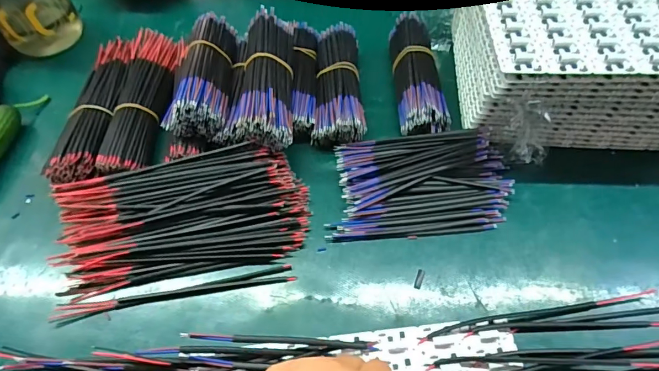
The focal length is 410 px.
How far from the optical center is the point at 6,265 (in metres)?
0.358

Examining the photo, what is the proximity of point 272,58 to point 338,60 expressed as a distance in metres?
0.079

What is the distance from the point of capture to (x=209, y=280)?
0.346 m

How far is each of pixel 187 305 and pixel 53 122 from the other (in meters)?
0.298

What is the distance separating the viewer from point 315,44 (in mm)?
472

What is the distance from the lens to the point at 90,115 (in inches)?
16.33

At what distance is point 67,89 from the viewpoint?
50.1cm

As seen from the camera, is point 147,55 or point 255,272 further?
point 147,55

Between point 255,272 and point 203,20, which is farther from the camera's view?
point 203,20

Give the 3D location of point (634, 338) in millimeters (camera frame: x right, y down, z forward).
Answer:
(228, 114, 305)

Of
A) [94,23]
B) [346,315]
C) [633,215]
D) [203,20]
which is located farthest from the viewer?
[94,23]

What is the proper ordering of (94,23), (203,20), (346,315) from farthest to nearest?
(94,23)
(203,20)
(346,315)

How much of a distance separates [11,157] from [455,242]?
45.0 cm

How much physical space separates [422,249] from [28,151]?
42.0 cm

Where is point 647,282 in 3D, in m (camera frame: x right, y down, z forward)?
(0.256, 0.079, 0.329)

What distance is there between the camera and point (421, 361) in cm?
30.2

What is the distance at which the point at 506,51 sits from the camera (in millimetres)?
333

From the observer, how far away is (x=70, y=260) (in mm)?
338

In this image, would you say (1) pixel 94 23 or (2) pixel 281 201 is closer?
(2) pixel 281 201

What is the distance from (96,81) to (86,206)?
16.3 centimetres

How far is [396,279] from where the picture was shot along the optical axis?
0.340 m

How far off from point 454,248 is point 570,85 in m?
0.163

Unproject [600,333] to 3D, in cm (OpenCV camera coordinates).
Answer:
(20.7, 11.3, 31.1)
